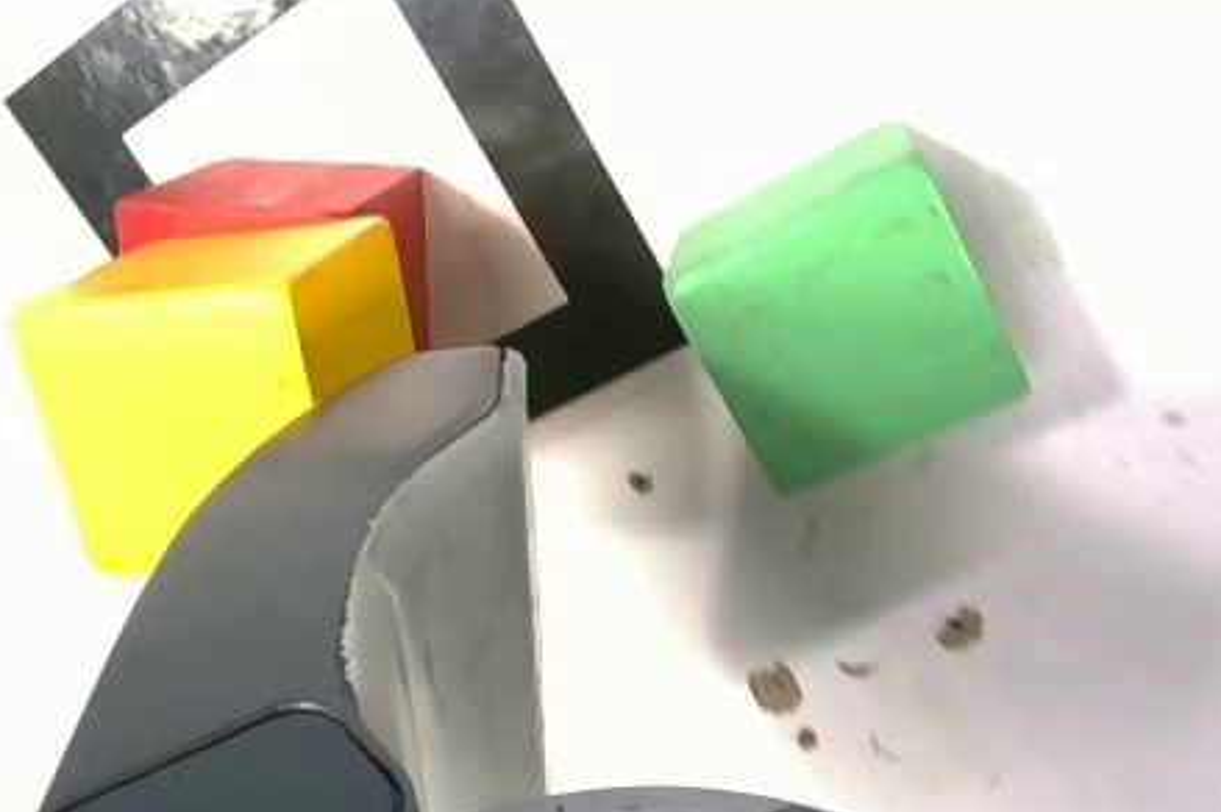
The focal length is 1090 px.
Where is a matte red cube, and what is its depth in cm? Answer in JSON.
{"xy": [235, 196], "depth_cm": 17.5}
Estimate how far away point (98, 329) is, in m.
0.135
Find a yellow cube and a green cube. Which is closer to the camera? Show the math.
Yellow cube: pixel (173, 357), depth ≈ 13.5 cm
Green cube: pixel (835, 310), depth ≈ 15.5 cm
Comparison: 13.5 < 15.5
Answer: yellow cube
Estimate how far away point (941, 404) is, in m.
0.157
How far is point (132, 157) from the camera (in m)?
0.211
